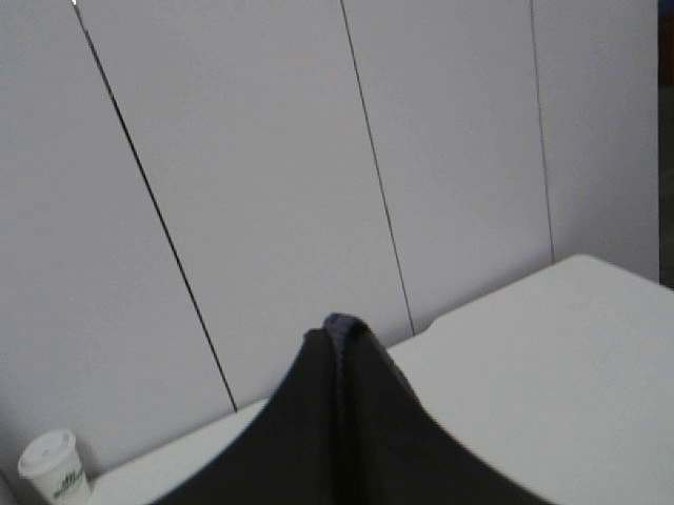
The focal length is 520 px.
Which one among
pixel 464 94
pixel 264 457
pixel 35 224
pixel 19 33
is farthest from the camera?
pixel 464 94

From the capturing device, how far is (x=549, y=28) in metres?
1.069

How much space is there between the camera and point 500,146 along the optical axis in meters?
1.105

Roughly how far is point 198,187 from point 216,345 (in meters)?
0.309

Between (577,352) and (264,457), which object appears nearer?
(264,457)

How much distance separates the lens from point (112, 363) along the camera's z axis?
92.0cm

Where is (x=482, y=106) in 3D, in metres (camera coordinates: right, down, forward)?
(0.300, -0.250, 1.060)

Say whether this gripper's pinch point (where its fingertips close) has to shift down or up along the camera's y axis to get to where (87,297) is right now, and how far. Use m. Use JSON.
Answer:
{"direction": "down", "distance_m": 0.081}

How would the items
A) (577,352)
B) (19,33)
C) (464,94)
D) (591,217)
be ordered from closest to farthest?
(19,33), (577,352), (464,94), (591,217)

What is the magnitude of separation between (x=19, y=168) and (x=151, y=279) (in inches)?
10.31

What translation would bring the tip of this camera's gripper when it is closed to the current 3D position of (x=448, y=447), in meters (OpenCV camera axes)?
(0.016, -0.002, -0.049)

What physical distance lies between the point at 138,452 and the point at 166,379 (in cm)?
15.9

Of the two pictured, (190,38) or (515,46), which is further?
(515,46)

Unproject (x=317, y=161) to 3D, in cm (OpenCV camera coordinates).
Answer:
(-3.2, -12.6, 95.6)

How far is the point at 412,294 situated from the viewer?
1128mm

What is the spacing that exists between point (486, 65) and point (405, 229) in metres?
0.361

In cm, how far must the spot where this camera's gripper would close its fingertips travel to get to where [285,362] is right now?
97.5

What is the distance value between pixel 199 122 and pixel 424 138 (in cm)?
43.6

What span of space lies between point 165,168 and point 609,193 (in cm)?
103.2

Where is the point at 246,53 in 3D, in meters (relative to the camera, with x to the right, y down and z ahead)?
(-0.144, -0.289, 0.854)

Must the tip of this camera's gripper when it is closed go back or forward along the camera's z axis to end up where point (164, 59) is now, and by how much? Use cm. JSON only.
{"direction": "forward", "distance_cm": 68.8}

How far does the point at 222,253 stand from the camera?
0.939m

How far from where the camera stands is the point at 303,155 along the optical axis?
0.942 metres

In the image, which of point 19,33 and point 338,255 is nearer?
point 19,33

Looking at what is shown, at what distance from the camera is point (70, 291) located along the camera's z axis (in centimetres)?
85.8

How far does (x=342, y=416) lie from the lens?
102mm

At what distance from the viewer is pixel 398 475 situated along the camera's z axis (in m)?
0.065
